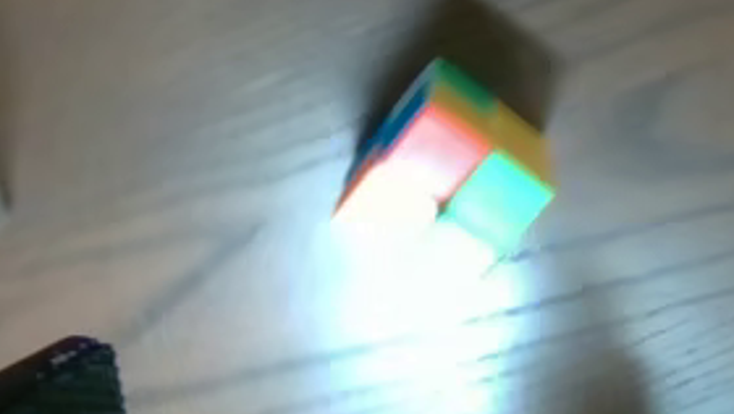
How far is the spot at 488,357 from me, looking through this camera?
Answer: 342 mm
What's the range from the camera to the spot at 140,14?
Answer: 300 mm
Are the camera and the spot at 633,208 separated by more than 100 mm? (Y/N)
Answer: Y
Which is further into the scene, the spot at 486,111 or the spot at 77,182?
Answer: The spot at 77,182
